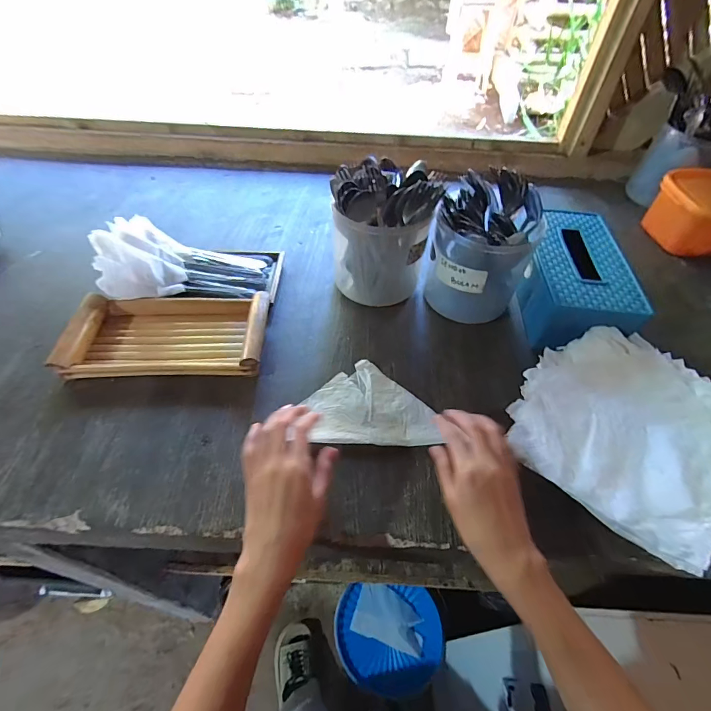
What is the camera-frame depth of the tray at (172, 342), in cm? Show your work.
Edge pixels: (56, 340), (264, 337)
True size across the line of sight ≈ 27.9 cm
Size in pixels = √((264 - 56)² + (340 - 337)²) = 208 px
Focal length ≈ 370 px
Distance from the camera = focal length · true size / size in pixels = 370 · 27.9 / 208 = 49.6 cm
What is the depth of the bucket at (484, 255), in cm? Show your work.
Edge pixels: (514, 171), (444, 318)
True size across the line of sight ≈ 23.1 cm
Size in pixels = √((514 - 444)² + (318 - 171)²) = 163 px
Distance from the camera = focal length · true size / size in pixels = 370 · 23.1 / 163 = 52.4 cm
